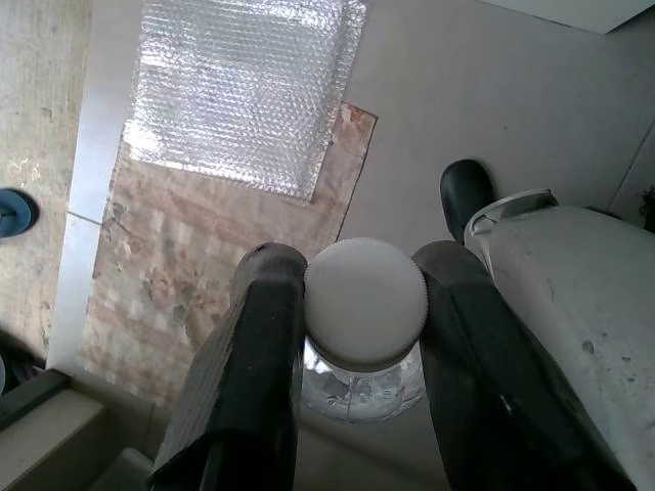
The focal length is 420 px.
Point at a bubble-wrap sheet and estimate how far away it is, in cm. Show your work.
Location: (239, 79)
Edge pixels: (139, 55), (339, 101)
Size in pixels = sqrt((339 - 139)^2 + (101 - 55)^2) = 205 px
Physical size: about 31.2 cm
Distance from the camera = focal length * physical size / size in pixels = 420 * 31.2 / 205 = 63.9 cm
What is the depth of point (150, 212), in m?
0.702
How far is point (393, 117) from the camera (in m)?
0.593
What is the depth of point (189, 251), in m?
0.709
